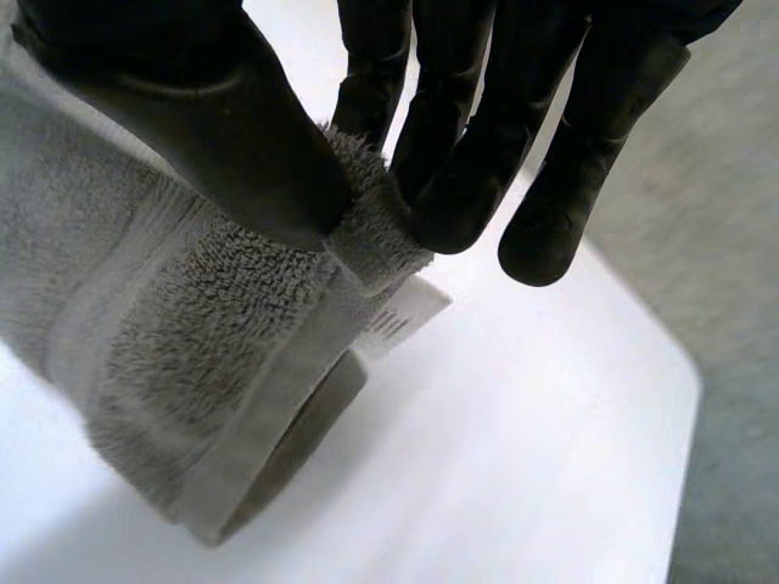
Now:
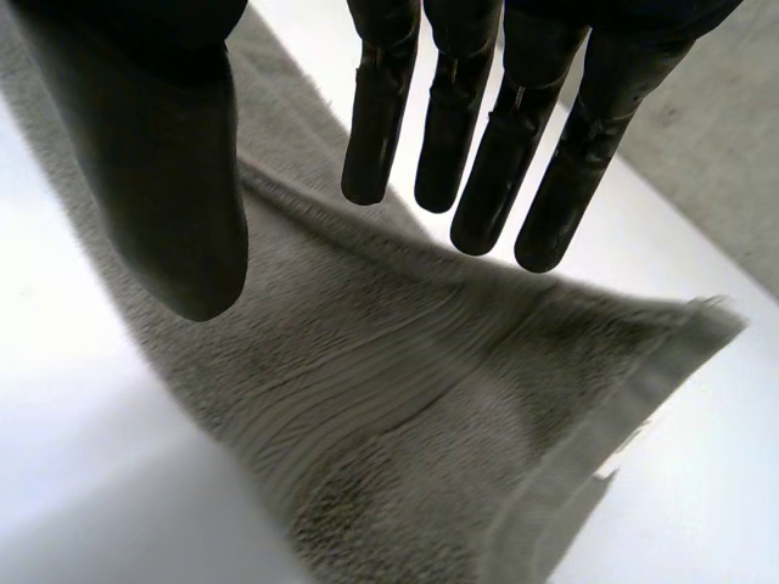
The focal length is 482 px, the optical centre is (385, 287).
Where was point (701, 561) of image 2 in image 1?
[469, 493]
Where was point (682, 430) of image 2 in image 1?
[481, 389]
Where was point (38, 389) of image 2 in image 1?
out of view
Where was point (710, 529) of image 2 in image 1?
[483, 468]
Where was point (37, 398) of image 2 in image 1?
out of view
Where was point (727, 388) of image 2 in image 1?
[534, 349]
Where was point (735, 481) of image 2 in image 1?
[518, 427]
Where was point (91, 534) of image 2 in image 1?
out of view
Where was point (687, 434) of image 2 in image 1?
[484, 393]
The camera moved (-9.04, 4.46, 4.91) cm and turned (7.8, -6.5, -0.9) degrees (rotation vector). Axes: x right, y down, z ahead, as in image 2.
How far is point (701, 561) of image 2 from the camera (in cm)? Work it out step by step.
Match in image 1: (469, 493)
Lens distortion: small
Without the rotation = (469, 493) rotated by (-7.8, 6.5, 0.9) degrees = (531, 585)
Disparity in x = 531 − 701 = -170 px
Pixels from centre = 531 − 385 = 146 px
Depth = (focal length × move right − pixels from centre × move ahead) ÷ disparity = (482 × (-9.04) − 146 × 4.91) ÷ (-170) = (-4357.28 − 716.86) ÷ (-170) = -5074.14 ÷ (-170) = 29.8 cm
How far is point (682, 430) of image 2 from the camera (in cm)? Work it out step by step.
Match in image 1: (481, 389)
Lens distortion: small
Without the rotation = (481, 389) rotated by (-7.8, 6.5, 0.9) degrees = (542, 466)
Disparity in x = 542 − 682 = -140 px
Pixels from centre = 542 − 385 = 157 px
Depth = (focal length × move right − pixels from centre × move ahead) ÷ disparity = (482 × (-9.04) − 157 × 4.91) ÷ (-140) = (-4357.28 − 770.87) ÷ (-140) = -5128.15 ÷ (-140) = 36.6 cm
